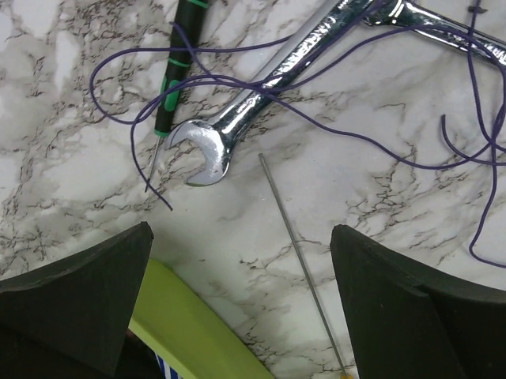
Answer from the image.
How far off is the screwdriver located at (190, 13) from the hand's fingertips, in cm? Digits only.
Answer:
12.7
